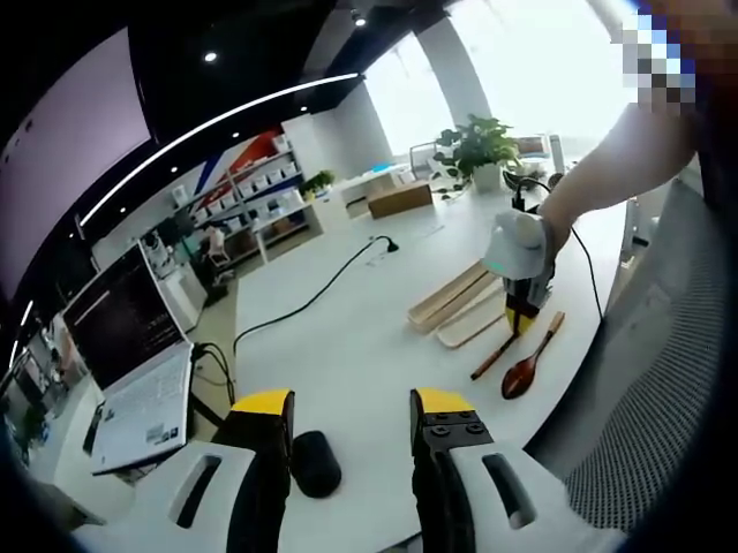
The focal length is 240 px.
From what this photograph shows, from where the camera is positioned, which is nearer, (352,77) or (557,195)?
(557,195)

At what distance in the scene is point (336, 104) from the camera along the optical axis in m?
4.390

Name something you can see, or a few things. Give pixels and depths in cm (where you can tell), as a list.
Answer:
- chopsticks (496, 357): 30.4 cm
- black cable (314, 298)
- case (447, 296): 45.6 cm
- black mouse (313, 462): 23.4 cm
- potted plant (480, 146): 88.6 cm
- open laptop (129, 357)

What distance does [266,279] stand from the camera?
95.4cm

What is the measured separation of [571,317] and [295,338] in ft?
1.826

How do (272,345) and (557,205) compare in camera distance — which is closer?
(557,205)

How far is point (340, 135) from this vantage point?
4.814 metres

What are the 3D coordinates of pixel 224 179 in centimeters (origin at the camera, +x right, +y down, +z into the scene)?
(-302.3, -219.3, 435.7)

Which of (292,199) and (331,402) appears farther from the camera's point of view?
(292,199)

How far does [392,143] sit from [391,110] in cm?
64.2

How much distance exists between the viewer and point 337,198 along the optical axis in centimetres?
294.7

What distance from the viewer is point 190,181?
161.85 inches

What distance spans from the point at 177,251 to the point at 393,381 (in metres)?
4.488

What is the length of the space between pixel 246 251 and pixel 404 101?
4.132 metres

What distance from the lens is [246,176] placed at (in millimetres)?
4499

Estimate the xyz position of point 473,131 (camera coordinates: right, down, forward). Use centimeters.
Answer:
(51.2, -68.9, 89.7)

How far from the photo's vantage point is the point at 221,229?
4.550 meters

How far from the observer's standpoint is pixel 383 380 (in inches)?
13.84
